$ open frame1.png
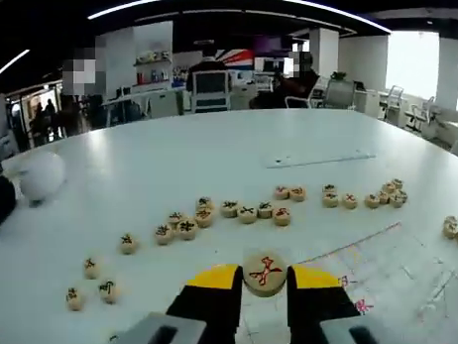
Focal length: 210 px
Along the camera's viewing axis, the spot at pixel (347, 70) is 16 ft out.
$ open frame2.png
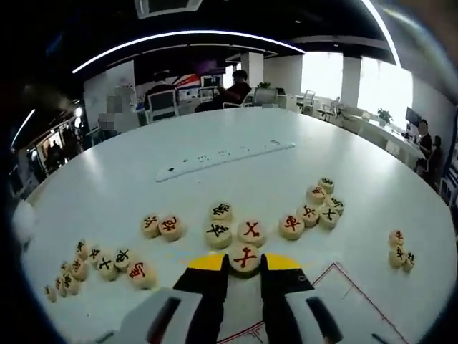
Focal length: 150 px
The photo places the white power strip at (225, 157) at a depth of 1 ft.
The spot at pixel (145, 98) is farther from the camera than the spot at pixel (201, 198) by 5 ft.
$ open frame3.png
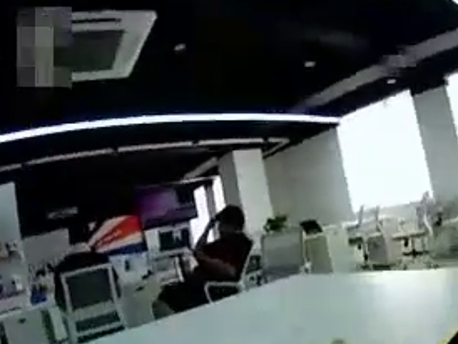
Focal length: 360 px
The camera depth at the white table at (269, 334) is 2 ft.
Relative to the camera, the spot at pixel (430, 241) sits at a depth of 13 ft.
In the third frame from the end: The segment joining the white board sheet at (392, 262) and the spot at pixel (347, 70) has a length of 22 ft.
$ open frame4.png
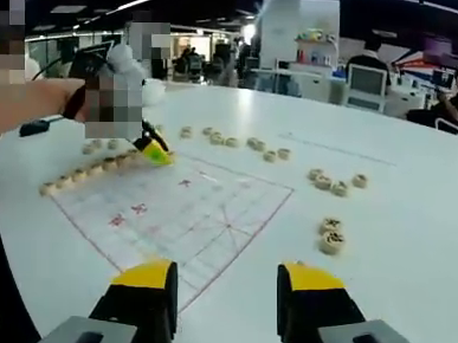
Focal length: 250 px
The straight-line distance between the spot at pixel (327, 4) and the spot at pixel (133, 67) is 14 ft.
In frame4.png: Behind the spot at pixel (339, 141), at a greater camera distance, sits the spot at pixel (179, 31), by 14 ft.
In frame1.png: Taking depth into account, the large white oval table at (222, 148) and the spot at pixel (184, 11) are 16 ft apart.
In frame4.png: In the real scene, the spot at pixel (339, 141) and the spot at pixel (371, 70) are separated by 7 ft, point to point.
